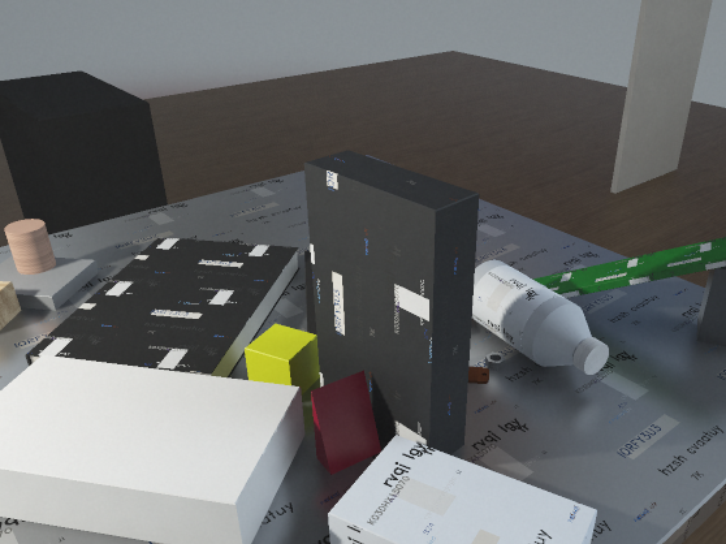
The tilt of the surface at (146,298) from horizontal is 0 deg.
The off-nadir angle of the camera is 63 deg.
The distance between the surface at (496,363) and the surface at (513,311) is 49 mm.
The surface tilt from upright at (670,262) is 67 deg.
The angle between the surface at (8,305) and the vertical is 0 deg.
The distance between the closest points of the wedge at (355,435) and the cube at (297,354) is 69 mm.
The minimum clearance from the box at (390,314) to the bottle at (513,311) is 112 mm.
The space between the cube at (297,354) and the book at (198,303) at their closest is 25 mm.
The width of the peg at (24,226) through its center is 39 mm.
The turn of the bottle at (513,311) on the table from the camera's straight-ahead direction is 30 deg.
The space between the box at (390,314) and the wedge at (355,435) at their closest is 5 mm.
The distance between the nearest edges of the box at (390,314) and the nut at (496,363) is 94 mm.
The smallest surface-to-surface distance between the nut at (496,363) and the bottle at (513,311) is 13 mm.
